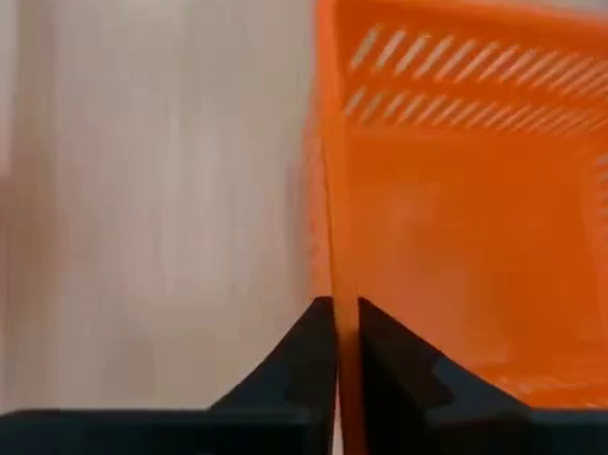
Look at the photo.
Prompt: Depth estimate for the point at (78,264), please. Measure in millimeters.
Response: Maybe 150 mm.

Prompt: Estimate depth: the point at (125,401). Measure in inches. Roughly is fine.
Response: The depth is 6 in.

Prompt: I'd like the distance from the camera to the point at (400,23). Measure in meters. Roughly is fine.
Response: Maybe 0.12 m.

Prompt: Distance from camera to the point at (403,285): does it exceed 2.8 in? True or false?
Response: True

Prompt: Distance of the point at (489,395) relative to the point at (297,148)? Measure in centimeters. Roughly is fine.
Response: 13 cm

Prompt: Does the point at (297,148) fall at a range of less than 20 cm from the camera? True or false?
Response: True

